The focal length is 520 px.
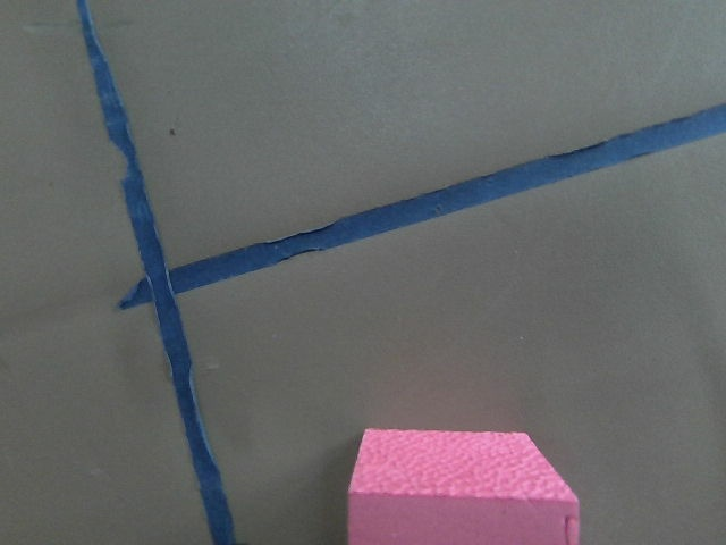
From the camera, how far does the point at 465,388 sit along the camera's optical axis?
19.9 centimetres

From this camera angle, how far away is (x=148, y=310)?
0.688 feet

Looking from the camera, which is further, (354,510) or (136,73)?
(136,73)

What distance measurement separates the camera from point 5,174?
0.709 ft

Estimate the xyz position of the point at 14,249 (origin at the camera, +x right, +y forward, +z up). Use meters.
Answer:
(-0.144, 0.215, 0.009)

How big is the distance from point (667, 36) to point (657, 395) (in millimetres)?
134

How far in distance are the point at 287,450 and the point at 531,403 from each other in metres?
0.10

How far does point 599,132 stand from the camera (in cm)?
19.8

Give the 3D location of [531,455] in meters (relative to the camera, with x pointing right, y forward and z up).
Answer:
(0.054, 0.171, -0.060)

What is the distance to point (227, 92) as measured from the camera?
210 mm

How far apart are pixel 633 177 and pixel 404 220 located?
8.7 centimetres

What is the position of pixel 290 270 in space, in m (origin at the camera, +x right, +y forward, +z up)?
(-0.029, 0.206, 0.000)

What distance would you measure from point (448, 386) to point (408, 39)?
0.14 m

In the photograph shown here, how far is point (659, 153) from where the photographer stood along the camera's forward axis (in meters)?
0.20

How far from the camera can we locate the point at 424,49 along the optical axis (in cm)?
20.4

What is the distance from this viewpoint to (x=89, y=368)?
0.21 m

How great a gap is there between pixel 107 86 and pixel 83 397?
0.415 ft

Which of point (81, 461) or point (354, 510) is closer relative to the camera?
point (354, 510)

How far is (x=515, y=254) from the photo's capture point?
19.9cm

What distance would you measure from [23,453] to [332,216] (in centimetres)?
15.9

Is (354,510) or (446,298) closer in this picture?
(354,510)
